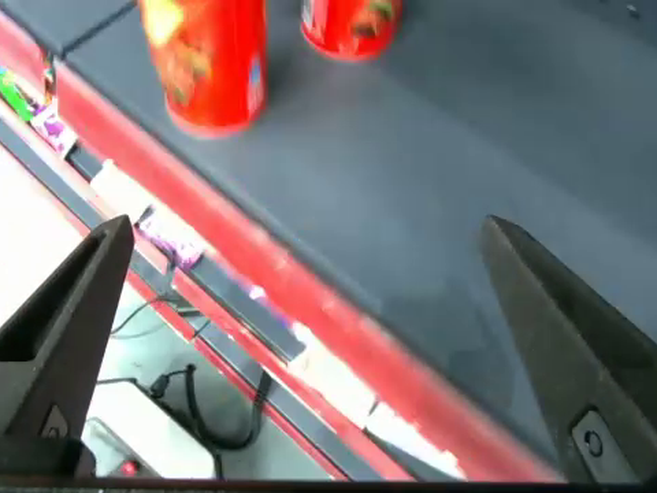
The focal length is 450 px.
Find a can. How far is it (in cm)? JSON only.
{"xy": [205, 33], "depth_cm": 21.4}
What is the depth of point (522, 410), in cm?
21.9
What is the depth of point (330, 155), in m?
0.28
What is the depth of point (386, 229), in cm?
25.9
